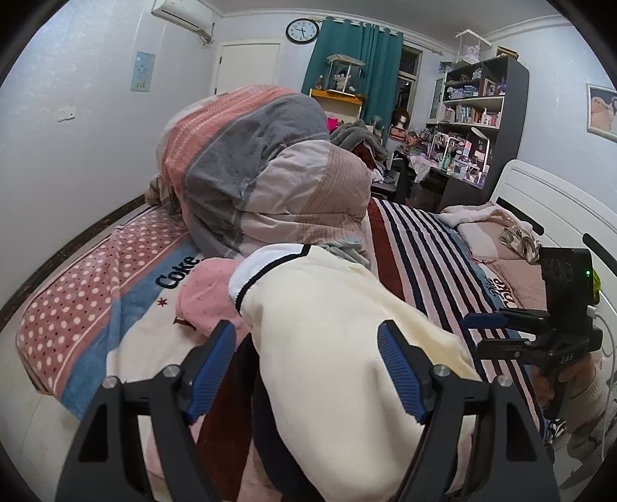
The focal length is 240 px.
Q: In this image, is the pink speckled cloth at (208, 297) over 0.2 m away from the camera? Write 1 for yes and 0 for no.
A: 1
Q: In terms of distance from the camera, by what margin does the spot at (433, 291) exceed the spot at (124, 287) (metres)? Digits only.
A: 0.23
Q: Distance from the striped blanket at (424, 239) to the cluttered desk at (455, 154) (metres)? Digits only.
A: 1.59
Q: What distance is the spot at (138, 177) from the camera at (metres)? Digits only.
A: 1.82
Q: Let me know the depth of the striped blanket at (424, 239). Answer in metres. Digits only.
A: 0.99
